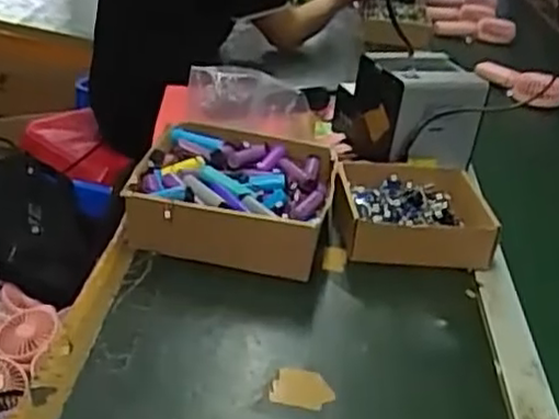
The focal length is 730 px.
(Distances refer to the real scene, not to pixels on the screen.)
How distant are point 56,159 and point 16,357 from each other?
1.797 ft

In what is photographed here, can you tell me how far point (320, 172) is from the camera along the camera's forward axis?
0.900m

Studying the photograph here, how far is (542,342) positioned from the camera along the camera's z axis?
1.210 m

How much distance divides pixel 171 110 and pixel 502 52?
2.542 feet

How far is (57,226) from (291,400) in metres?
0.616

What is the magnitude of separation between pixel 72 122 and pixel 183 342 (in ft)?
2.964

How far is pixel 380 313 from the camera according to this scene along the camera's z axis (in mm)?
744

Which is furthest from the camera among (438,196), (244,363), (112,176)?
(112,176)

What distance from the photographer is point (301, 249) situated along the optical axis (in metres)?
0.732

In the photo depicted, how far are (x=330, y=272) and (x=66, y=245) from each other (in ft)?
1.636

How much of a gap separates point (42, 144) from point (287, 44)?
20.70 inches

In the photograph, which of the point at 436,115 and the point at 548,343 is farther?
the point at 548,343

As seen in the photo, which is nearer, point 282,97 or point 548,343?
point 282,97

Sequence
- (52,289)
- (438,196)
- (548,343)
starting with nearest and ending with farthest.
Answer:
(438,196) < (52,289) < (548,343)

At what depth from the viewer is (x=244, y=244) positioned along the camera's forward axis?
0.739m

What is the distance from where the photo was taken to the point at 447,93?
900mm

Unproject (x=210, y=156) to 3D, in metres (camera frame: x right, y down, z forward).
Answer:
(-0.079, -0.061, 0.827)

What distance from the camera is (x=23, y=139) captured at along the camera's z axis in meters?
1.429

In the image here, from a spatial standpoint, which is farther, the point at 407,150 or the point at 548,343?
the point at 548,343

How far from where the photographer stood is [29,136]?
141.6 centimetres

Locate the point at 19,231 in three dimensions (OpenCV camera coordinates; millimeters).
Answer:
(-401, 35, 1095)

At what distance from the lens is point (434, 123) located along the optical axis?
0.920 metres

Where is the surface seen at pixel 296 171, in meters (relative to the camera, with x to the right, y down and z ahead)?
(0.020, -0.045, 0.862)
